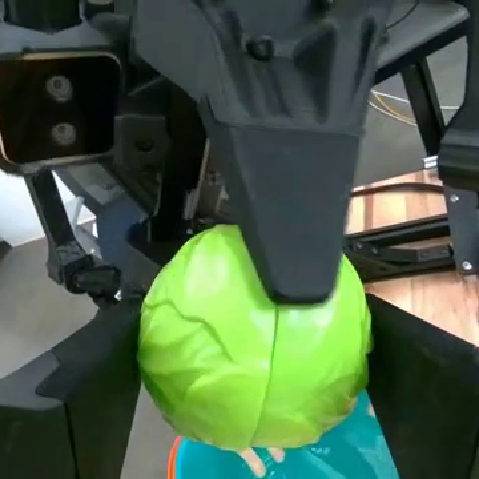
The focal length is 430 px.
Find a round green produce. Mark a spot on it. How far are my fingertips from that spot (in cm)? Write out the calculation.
Where the fingertips would meet: at (254, 313), depth: about 10.9 cm
Round green produce: at (253, 365), depth: about 8.1 cm
Forward = object depth - fingertip depth = 8.1 - 10.9 = -2.8 cm
Right of the fingertips: about -0.3 cm
Down from the fingertips: about 0.5 cm
Total distance = sqrt(forward^2 + right^2 + down^2) = sqrt((-2.8)^2 + (-0.3)^2 + 0.5^2) = 2.9 cm
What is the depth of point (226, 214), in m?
0.154
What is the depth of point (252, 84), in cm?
8.2
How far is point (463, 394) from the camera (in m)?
0.065
